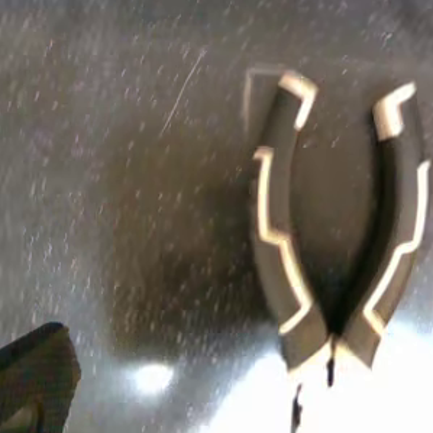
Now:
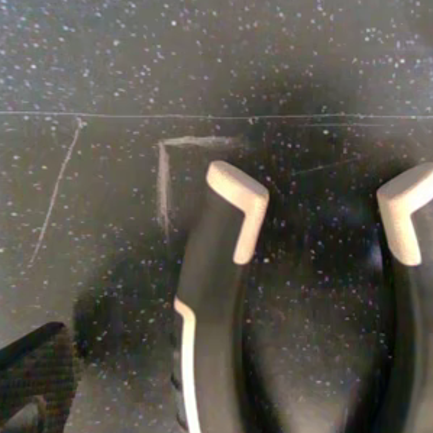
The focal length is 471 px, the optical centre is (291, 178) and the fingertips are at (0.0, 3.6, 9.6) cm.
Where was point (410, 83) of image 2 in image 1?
[394, 48]
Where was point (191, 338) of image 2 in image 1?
[268, 167]
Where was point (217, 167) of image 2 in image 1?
[288, 75]
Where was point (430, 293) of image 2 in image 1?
[407, 151]
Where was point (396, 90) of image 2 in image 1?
[385, 51]
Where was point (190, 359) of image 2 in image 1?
[265, 179]
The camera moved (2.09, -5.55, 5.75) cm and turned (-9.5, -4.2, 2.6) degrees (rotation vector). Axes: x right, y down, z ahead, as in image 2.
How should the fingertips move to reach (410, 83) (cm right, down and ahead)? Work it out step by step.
In image 1: (394, 48)
Lens distortion: small
Corrected for the turn = (394, 48) rotated by (9.5, 4.2, -2.6) degrees = (430, -50)
Parallax in y = -50 − 83 = -133 px
Pixels from centre = -50 − 178 = -228 px
Depth = (focal length × move down − pixels from centre × move ahead) / parallax = (471 × (-5.55) − (-228) × 5.75) / (-133) = (-2614.05 − (-1311)) / (-133) = -1303.05 / (-133) = 9.8 cm
Right of the camera = (x − centre x) × depth / focal length = (410 − 291) × 9.8 / 471 = 2.5 cm
Down from the camera = (y − centre y) × depth / focal length = (83 − 178) × 9.8 / 471 = -2.0 cm
From the fingertips = (right, down, depth) − fingertips = (2.5, -2.0, 9.8) − (0.0, 3.6, 9.6) = (2.5, -5.6, 0.2) cm
Between the fingers? no
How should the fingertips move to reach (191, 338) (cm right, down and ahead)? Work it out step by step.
In image 1: (268, 167)
Lens distortion: small
Corrected for the turn = (268, 167) rotated by (9.5, 4.2, -2.6) degrees = (300, 88)
Parallax in y = 88 − 338 = -250 px
Pixels from centre = 88 − 178 = -90 px
Depth = (focal length × move down − pixels from centre × move ahead) / parallax = (471 × (-5.55) − (-90) × 5.75) / (-250) = (-2614.05 − (-517.5)) / (-250) = -2096.55 / (-250) = 8.4 cm
Right of the camera = (x − centre x) × depth / focal length = (191 − 291) × 8.4 / 471 = -1.8 cm
Down from the camera = (y − centre y) × depth / focal length = (338 − 178) × 8.4 / 471 = 2.9 cm
From the fingertips = (right, down, depth) − fingertips = (-1.8, 2.9, 8.4) − (0.0, 3.6, 9.6) = (-1.8, -0.7, -1.2) cm
Between the fingers? maybe
